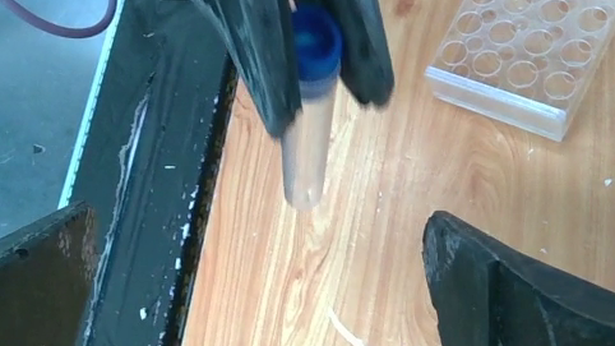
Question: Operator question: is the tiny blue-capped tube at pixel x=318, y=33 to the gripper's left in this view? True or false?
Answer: False

